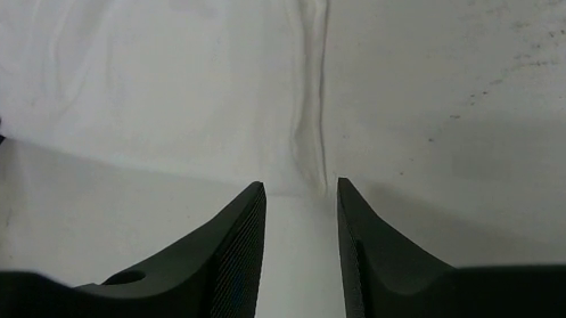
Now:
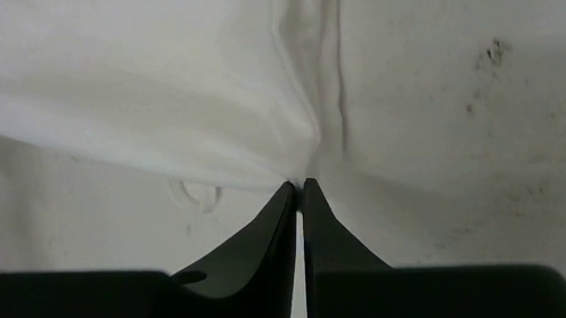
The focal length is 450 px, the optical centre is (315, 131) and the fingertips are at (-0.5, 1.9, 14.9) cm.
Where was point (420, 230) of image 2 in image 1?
[433, 105]
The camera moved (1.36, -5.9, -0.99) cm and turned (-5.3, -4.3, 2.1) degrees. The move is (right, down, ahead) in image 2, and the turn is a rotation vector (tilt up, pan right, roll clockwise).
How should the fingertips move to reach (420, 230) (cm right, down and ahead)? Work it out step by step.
Match in image 1: (433, 105)
Lens distortion: small
Without the rotation = (433, 105) rotated by (5.3, 4.3, -2.1) degrees = (469, 57)
Disparity in y = 57 - 230 = -173 px
Pixels from centre = 57 - 131 = -74 px
Depth = (focal length * move down - pixels from centre * move ahead) / disparity = (450 * (-5.9) - (-74) * (-0.99)) / (-173) = (-2655 - 73.26) / (-173) = -2728.26 / (-173) = 15.8 cm
Right of the camera = (x - centre x) * depth / focal length = (420 - 315) * 15.8 / 450 = 3.7 cm
Down from the camera = (y - centre y) * depth / focal length = (230 - 131) * 15.8 / 450 = 3.5 cm
From the fingertips = (right, down, depth) - fingertips = (3.7, 3.5, 15.8) - (-0.5, 1.9, 14.9) = (4.2, 1.6, 0.9) cm
Between the fingers? maybe
